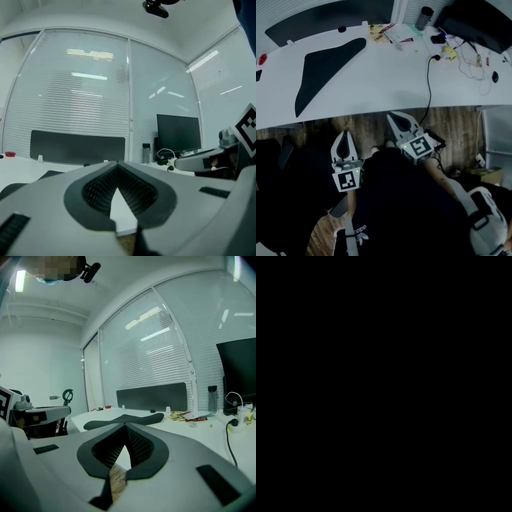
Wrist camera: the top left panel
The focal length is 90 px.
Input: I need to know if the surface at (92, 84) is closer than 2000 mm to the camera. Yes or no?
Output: Yes.
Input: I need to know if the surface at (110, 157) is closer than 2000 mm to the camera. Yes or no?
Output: Yes.
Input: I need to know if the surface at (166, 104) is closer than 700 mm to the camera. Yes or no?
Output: No.
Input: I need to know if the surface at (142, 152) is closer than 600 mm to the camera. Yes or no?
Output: No.
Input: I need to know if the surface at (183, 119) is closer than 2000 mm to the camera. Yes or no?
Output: Yes.
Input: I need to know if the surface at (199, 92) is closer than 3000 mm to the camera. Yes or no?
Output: Yes.
